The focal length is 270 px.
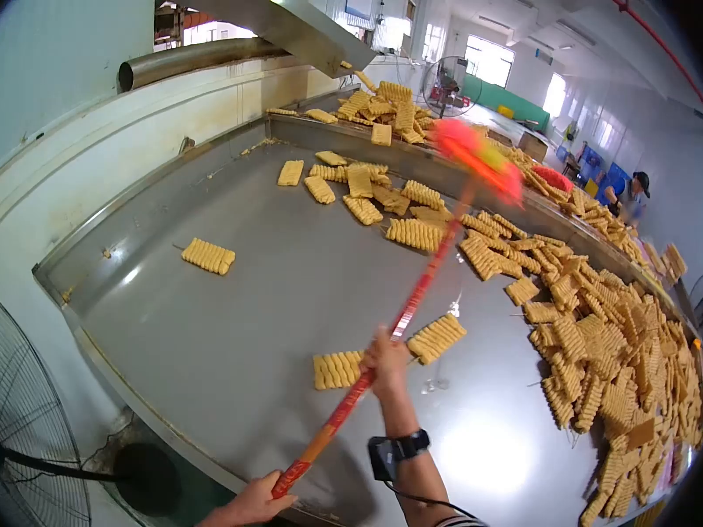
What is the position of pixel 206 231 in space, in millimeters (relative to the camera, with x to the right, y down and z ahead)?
(-577, -129, 965)

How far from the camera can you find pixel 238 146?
40.43 inches

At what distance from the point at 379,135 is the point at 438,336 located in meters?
0.776

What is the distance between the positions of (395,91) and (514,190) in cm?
72.7

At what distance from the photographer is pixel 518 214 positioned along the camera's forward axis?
102.0cm

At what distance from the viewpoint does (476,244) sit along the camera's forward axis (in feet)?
2.687

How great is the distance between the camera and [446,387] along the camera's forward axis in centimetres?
53.1

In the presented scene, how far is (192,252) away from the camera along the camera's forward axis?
2.130ft

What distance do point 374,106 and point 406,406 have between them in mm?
1145

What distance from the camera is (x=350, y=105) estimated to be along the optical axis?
1.082m

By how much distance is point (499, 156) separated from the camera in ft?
2.333

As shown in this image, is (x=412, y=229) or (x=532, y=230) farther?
(x=532, y=230)

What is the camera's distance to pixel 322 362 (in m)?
0.509

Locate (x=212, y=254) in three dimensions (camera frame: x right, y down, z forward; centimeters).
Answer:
(-36.9, -2.3, 65.2)

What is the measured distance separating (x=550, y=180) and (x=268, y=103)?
156.1cm

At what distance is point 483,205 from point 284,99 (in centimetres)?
110.0

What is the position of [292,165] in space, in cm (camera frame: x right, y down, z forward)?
(-22.7, -38.4, 99.6)

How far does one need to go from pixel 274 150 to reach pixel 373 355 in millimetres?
1105

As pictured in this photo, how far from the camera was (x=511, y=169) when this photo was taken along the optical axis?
0.664m

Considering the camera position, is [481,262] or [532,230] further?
[532,230]
